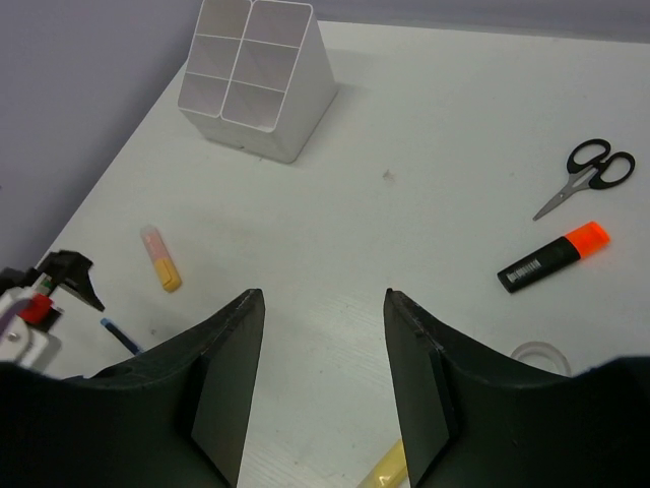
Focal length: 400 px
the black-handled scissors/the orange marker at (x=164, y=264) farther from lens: The orange marker
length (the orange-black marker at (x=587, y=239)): 10.6 cm
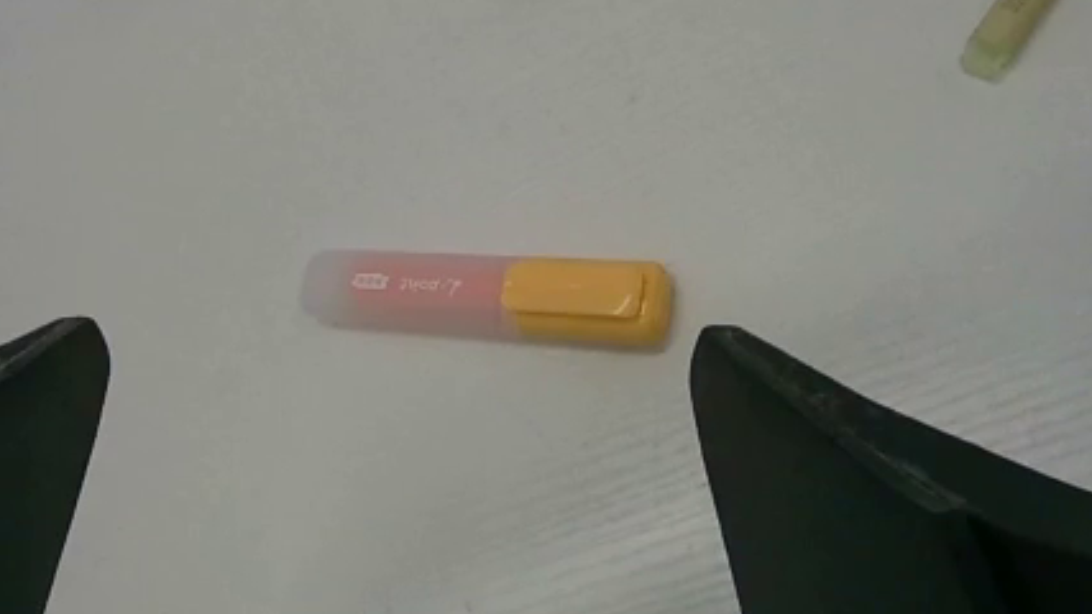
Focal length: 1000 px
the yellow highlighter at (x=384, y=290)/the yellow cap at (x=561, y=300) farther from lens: The yellow highlighter
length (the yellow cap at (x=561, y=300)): 4.6 cm
